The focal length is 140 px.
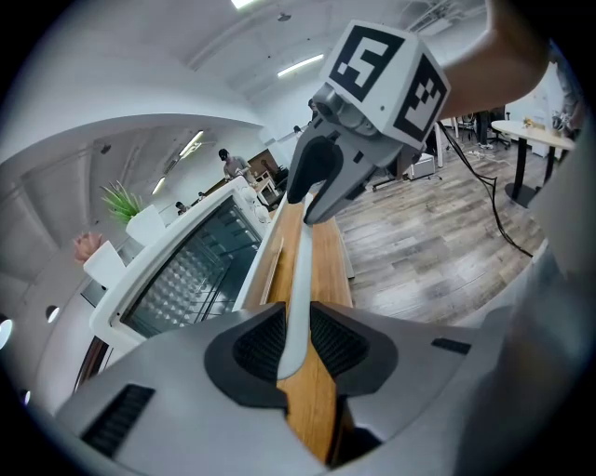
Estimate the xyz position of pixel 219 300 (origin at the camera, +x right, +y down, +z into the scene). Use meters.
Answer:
(-0.236, 0.201, 0.374)

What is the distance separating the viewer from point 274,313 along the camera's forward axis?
84 mm

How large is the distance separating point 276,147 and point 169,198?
467.9 cm

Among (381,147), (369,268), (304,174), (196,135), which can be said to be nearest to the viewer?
(381,147)

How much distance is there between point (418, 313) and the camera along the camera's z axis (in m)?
0.625

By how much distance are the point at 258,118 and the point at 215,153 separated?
1886 millimetres

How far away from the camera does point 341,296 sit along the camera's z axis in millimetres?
260

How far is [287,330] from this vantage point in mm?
92

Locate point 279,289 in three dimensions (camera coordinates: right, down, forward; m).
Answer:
(-0.044, 0.141, 0.347)

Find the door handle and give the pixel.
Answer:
(301,270)

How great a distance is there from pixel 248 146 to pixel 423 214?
509.6 cm

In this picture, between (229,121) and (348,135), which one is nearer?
(348,135)

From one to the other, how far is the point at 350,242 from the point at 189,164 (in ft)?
18.920

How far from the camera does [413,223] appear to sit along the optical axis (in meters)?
1.111

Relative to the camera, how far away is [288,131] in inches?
157.63

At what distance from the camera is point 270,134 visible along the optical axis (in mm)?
4060

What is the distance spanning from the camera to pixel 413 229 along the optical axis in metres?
1.063

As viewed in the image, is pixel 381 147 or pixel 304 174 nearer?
pixel 381 147
